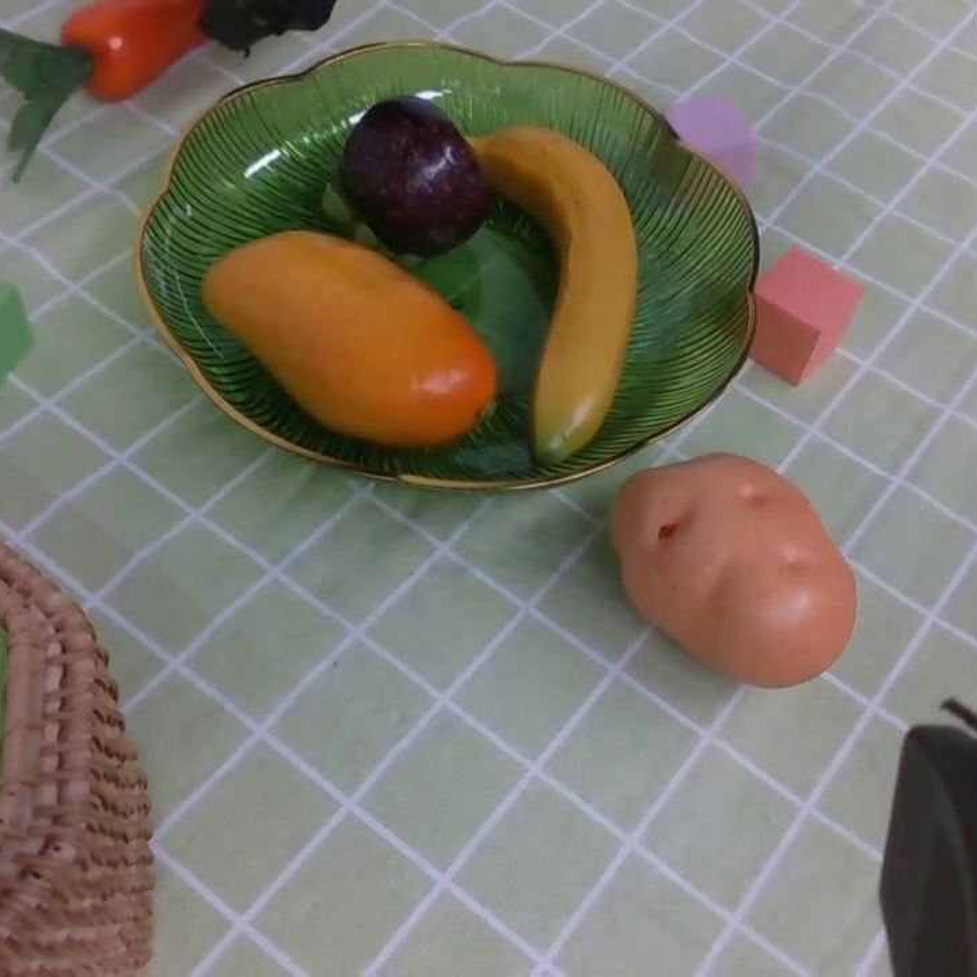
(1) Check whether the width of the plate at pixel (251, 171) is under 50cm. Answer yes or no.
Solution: Yes
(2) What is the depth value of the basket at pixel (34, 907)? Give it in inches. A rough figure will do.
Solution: ~10in
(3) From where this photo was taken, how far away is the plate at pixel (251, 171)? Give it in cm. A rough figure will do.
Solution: ~53cm
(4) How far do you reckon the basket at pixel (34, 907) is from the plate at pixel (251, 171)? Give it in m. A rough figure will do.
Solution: ~0.35m
